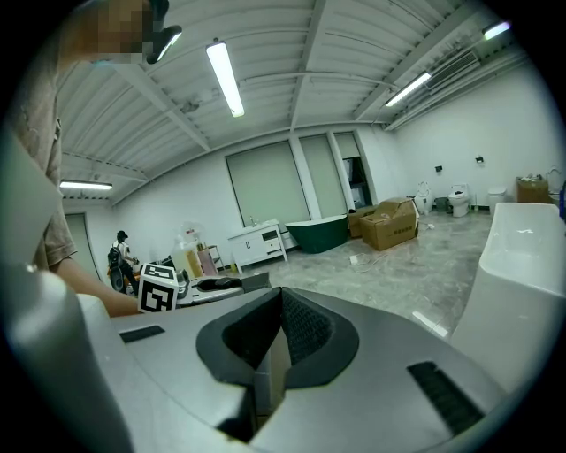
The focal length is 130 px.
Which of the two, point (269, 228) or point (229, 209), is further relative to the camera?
point (229, 209)

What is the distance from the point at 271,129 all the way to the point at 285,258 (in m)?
2.793

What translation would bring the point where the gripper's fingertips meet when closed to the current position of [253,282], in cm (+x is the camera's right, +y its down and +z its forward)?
(-11.5, 19.3, 43.0)

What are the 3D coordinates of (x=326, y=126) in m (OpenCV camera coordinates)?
(1.146, -2.536, 2.894)

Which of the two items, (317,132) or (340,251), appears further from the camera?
(317,132)

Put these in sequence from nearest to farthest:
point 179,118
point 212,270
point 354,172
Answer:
point 212,270 → point 179,118 → point 354,172

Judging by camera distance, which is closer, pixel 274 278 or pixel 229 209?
pixel 274 278

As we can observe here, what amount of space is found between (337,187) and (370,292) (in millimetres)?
2656

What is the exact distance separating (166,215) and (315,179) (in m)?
3.815

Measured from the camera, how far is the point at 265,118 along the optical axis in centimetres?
235.4

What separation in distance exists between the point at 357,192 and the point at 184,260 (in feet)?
13.545

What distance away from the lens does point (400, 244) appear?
5.576ft

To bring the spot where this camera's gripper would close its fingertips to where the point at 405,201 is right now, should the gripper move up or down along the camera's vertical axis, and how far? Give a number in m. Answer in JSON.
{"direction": "up", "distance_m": 0.424}

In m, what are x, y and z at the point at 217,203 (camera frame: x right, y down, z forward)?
(-1.486, -0.476, 2.869)

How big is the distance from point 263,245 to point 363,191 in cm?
318.7

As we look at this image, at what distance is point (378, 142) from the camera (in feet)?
9.685

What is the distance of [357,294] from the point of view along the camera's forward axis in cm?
116.4

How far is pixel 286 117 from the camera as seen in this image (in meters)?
2.493

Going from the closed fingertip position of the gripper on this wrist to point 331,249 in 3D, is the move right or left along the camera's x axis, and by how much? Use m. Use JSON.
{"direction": "right", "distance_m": 0.944}

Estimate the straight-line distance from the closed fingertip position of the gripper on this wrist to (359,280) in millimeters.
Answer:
1642

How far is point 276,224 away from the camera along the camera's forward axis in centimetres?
248.7

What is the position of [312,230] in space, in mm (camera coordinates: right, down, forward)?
(547, 104, 2366)

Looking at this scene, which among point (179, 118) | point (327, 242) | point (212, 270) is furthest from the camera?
point (327, 242)

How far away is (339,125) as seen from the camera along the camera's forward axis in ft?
9.499

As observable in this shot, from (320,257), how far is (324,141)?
2.863 metres

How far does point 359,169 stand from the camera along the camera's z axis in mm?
3323

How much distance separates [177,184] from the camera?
2.724m
